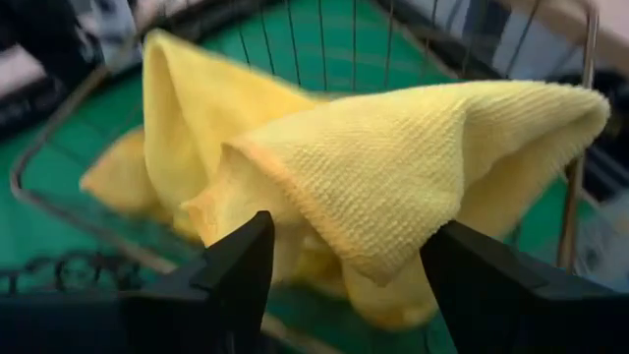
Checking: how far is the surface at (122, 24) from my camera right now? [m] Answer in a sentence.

It's roughly 0.434m from the lens.

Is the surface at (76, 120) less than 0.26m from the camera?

no

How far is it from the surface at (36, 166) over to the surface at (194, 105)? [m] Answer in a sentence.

My estimate is 0.278m.

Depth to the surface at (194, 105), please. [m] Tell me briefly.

Close to 0.215m.

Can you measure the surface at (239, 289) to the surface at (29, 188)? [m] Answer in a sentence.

That's roughly 0.402m.

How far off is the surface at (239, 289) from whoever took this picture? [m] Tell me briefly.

Close to 0.071m.

